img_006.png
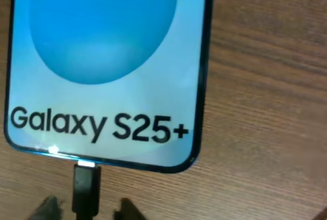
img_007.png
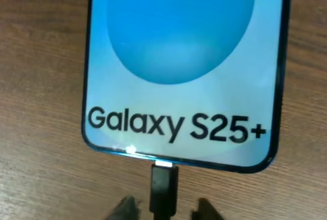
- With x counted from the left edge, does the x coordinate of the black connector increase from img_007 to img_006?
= no
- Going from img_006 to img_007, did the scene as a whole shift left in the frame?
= no
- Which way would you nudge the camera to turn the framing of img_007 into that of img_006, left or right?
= right
